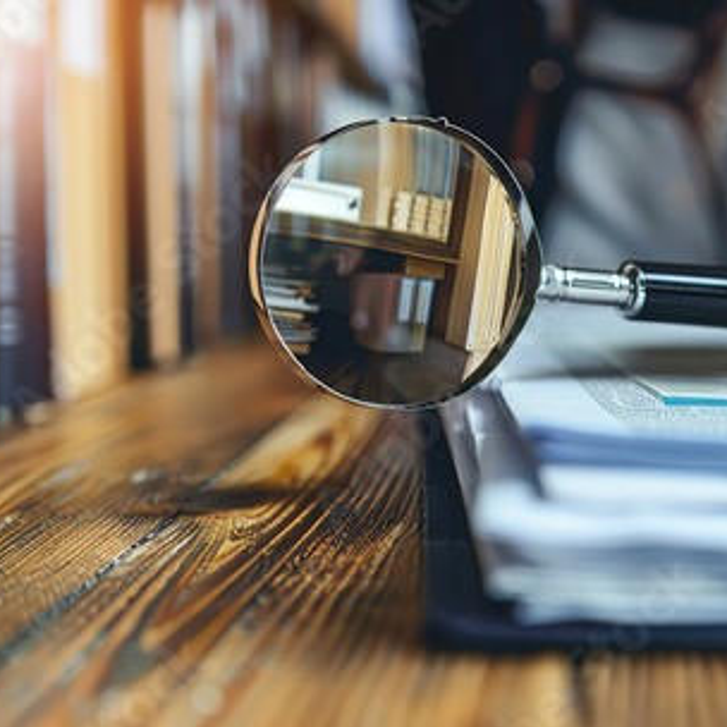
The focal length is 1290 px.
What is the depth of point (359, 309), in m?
0.315
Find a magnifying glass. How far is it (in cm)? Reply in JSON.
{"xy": [462, 271], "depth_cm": 31.2}
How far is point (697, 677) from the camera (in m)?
0.222
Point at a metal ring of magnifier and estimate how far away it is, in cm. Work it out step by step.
Pixel: (522, 237)
Edge pixels: (249, 266), (541, 252)
Size in pixels = sqrt((541 - 249)^2 + (266 - 252)^2) = 292 px
True size ≈ 7.3 cm
Depth = focal length * true size / size in pixels = 1290 * 7.3 / 292 = 32.2 cm
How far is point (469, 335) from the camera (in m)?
0.313
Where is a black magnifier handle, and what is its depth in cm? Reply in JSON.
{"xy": [725, 297], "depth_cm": 33.9}
